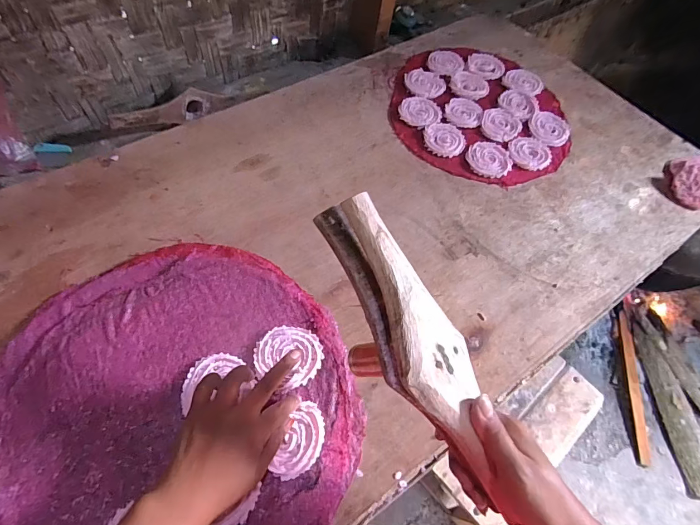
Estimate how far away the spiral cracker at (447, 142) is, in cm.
68.2
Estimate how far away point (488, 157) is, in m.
0.659
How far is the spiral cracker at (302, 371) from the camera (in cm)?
46.6
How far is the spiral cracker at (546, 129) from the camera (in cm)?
70.5
